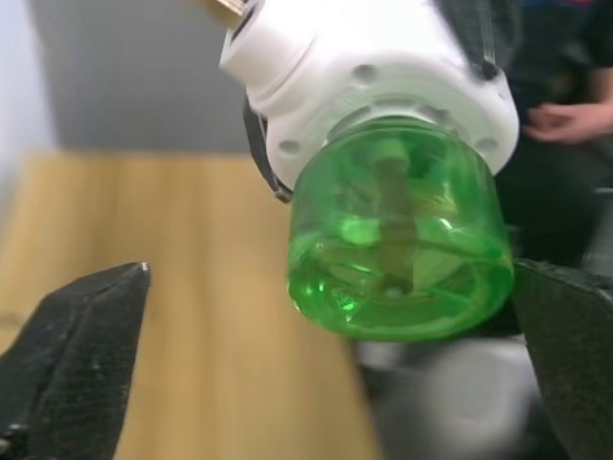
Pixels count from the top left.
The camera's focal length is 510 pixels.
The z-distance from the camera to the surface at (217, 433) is 35 centimetres.
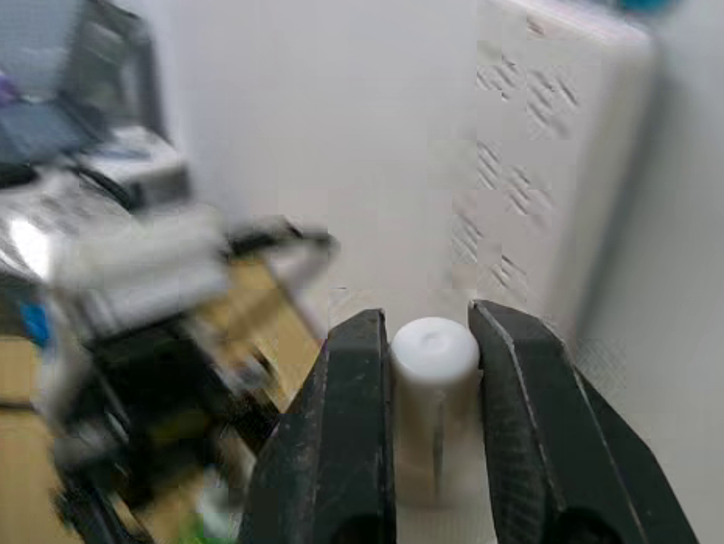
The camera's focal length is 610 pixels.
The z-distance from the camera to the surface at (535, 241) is 28 centimetres.
